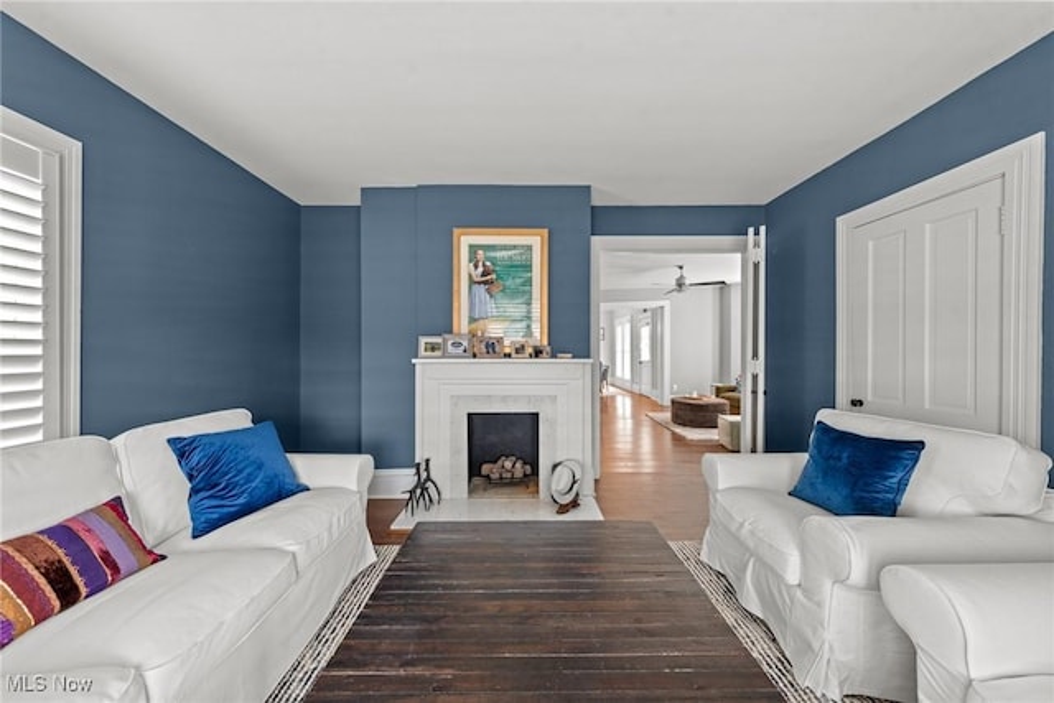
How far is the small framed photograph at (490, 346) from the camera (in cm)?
385.4
